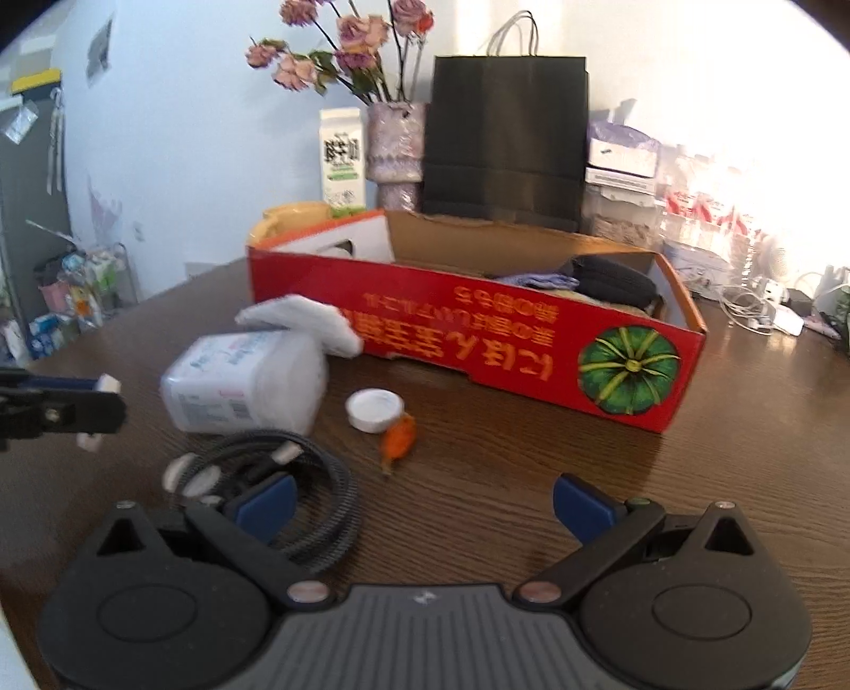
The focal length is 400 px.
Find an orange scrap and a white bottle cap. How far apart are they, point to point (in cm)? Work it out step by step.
Orange scrap: at (399, 438), depth ~ 19.9 cm
White bottle cap: at (375, 410), depth ~ 21.8 cm
Gap in the image plane ~ 1.9 cm
Depth gap = 21.8 - 19.9 = 1.9 cm
Distance = sqrt(gap in the image plane**2 + depth gap**2) = sqrt(1.9**2 + 1.9**2) = 2.7 cm
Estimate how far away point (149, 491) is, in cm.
17.0
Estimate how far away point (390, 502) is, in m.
0.18
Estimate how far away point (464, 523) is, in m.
0.17
